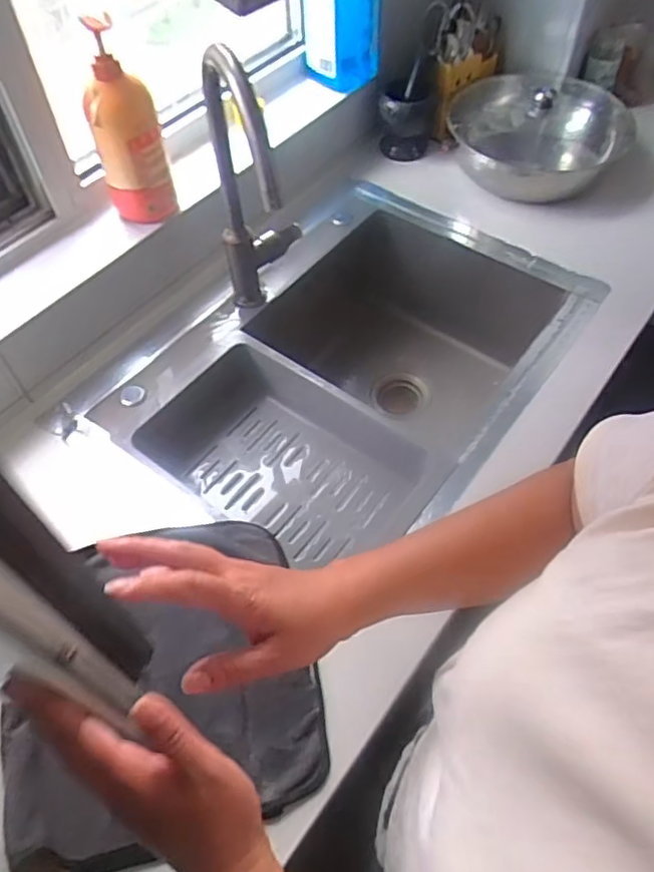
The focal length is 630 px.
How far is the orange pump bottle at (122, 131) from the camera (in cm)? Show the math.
Endpoints: (89, 15), (155, 223)
True size ≈ 28.0 cm
Size in pixels = √((155 - 89)² + (223 - 15)²) = 218 px
Depth = focal length × true size / size in pixels = 630 × 28.0 / 218 = 80.9 cm
